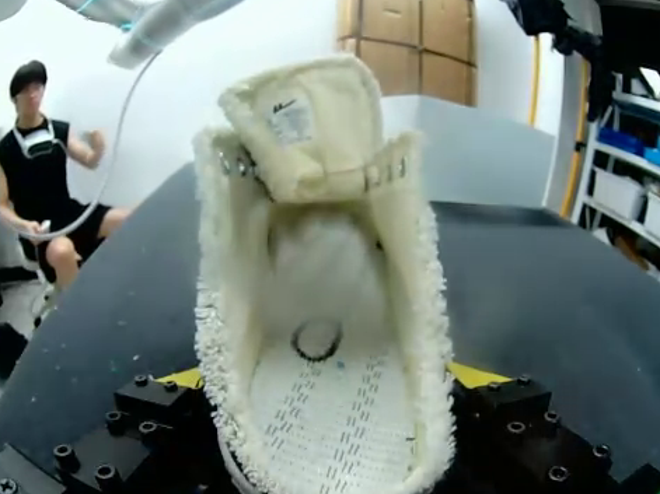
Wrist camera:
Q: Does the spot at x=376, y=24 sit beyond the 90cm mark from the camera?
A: yes
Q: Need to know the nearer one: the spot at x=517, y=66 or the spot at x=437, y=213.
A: the spot at x=437, y=213
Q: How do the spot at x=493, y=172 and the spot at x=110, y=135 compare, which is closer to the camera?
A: the spot at x=493, y=172
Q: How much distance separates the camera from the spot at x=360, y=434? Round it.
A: 8cm
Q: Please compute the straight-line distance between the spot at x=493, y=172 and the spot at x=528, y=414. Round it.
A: 42cm
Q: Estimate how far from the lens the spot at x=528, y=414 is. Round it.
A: 6cm
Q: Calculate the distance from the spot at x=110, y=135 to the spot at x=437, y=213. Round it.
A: 175cm
